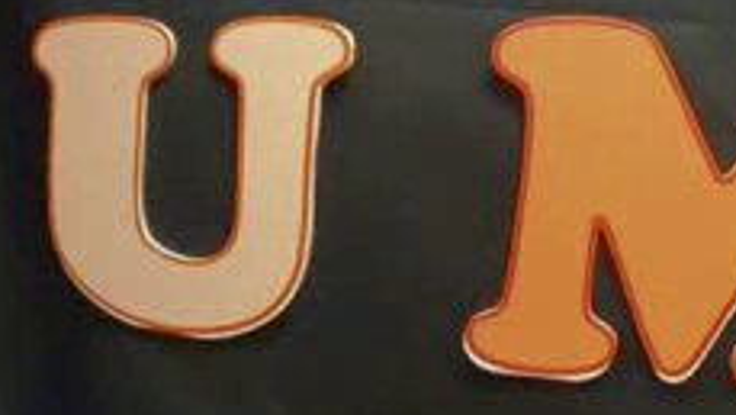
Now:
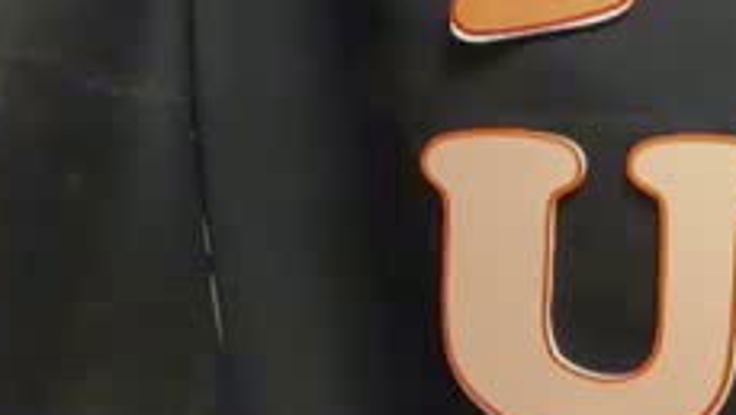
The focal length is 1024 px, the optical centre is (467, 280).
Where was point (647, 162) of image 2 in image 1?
[228, 44]
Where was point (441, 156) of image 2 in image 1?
[50, 42]
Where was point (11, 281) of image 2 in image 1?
out of view
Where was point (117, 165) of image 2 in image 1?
out of view
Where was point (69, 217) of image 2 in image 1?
out of view
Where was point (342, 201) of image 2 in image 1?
out of view
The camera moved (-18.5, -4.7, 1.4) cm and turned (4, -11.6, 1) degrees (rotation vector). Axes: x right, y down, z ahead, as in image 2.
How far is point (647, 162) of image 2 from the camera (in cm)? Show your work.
In image 1: (228, 44)
Lens distortion: too large to triangulate
Depth by eye ≈ 84.7 cm
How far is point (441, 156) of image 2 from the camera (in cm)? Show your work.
In image 1: (50, 42)
Lens distortion: too large to triangulate
Depth by eye ≈ 93.2 cm
